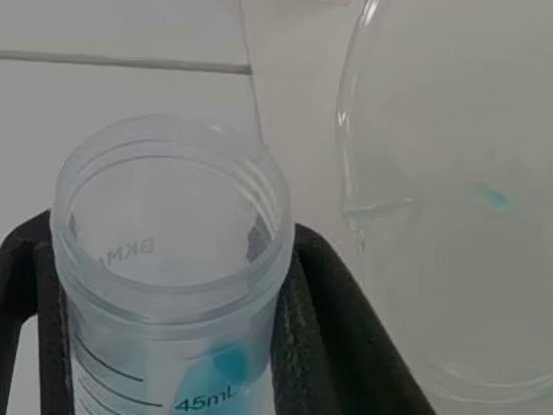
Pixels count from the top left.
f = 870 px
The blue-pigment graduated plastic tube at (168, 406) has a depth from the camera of 11.5 cm.
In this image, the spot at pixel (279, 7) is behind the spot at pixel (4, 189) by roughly 6.1 cm.
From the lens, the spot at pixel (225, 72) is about 46.2 cm away.
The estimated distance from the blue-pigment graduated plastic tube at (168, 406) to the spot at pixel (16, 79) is 33.5 cm.
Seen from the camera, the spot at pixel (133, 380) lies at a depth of 11.2 cm.
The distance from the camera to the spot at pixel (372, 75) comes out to 38.8 cm.
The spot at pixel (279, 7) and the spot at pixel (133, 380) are 36.1 cm apart.
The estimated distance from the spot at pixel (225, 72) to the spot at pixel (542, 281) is 22.8 cm.
